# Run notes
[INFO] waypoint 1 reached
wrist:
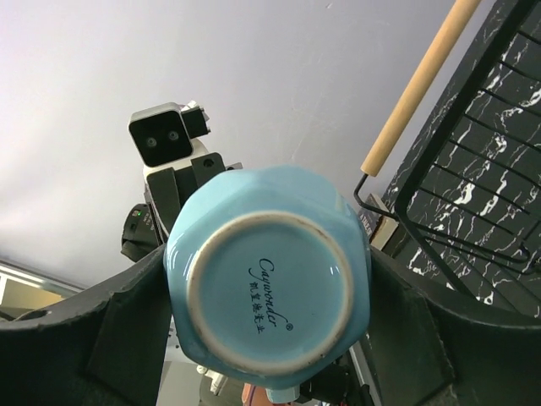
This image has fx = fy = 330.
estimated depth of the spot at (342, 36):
65.3 cm.
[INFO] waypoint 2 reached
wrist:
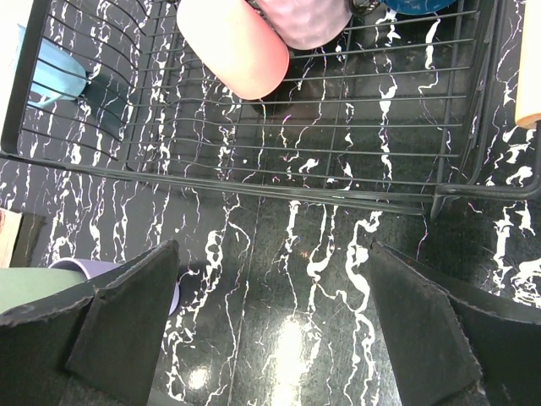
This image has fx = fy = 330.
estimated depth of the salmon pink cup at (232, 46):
30.2 cm.
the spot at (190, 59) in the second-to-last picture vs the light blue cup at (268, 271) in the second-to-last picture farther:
The spot at (190, 59) in the second-to-last picture.
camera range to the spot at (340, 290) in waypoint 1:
9.3 cm.
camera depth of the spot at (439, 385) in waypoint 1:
7.0 cm.
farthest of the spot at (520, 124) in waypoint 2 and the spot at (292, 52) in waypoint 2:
The spot at (292, 52) in waypoint 2.
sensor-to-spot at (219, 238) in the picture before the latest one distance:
9.1 cm.
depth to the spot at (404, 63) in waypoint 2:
32.8 cm.
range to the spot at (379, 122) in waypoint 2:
33.1 cm.
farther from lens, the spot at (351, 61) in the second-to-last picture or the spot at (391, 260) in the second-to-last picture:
The spot at (351, 61) in the second-to-last picture.
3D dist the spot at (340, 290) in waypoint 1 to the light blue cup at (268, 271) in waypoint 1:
2.1 cm.
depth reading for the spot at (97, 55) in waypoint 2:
54.9 cm.
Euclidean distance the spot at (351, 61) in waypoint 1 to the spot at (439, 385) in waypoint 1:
69.6 cm.
